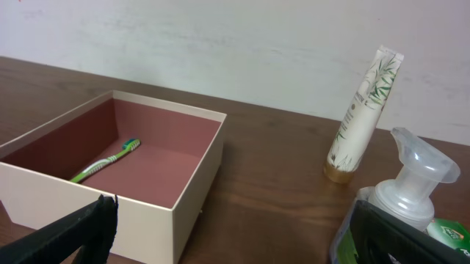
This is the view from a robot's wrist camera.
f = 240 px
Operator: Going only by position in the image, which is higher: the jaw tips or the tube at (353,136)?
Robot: the tube at (353,136)
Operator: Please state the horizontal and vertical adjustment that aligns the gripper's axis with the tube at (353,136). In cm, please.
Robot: 16.9 to the right, 7.4 down
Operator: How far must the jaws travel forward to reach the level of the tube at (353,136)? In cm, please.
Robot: 23.2
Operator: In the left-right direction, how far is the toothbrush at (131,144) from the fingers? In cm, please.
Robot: 16.9 to the left
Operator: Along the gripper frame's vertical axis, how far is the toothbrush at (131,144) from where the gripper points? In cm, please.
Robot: 11.1 down
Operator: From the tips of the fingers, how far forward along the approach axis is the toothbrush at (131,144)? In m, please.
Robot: 0.273
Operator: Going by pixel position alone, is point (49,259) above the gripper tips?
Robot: no
